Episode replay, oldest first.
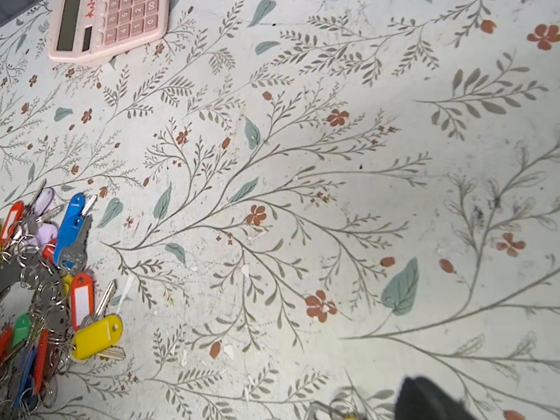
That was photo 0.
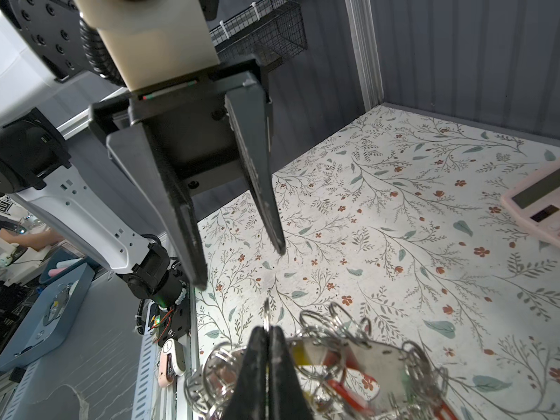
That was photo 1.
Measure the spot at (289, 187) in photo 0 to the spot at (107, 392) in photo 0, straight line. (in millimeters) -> 206
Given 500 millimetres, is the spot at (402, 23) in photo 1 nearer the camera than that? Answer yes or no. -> No
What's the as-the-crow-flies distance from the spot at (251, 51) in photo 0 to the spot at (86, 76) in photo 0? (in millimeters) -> 218
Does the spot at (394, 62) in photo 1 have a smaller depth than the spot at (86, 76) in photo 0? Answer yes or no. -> No
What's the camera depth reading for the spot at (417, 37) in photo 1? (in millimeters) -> 577
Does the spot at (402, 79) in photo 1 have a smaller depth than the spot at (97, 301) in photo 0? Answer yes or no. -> No
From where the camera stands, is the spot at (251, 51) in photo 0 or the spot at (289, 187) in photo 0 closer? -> spot at (289, 187) in photo 0
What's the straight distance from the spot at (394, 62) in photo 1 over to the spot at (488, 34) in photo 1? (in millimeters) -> 246
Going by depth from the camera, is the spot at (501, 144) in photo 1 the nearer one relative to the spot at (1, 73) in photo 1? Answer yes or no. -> No
